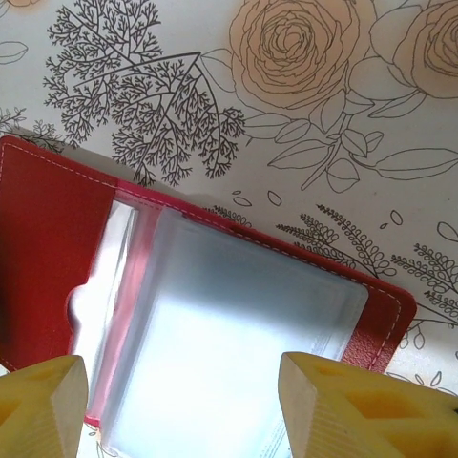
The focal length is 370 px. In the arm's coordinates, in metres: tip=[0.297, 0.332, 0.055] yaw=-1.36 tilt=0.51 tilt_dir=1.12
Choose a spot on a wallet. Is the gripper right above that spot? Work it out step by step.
Wallet: pixel (180, 304)
Where the gripper would land: (224, 320)
Error right in the picture ~ -0.016 m
Error up in the picture ~ 0.003 m
Picture right, in the arm's axes = (cos(yaw), sin(yaw)) = (cos(-1.36), sin(-1.36)) = (0.209, -0.978)
Picture up, in the arm's axes = (-sin(yaw), cos(yaw)) = (0.978, 0.209)
Move = error right * picture right + error up * picture up = -0.016 * (0.209, -0.978) + 0.003 * (0.978, 0.209) = (0.000, 0.016) m
New position = tip + move = (0.297, 0.332) + (0.000, 0.016) = (0.297, 0.348) m
Distance to move = sqrt(0.000**2 + 0.016**2) = 0.016 m
Lined up (within 0.02 m)? 0.016 < 0.02, so yes
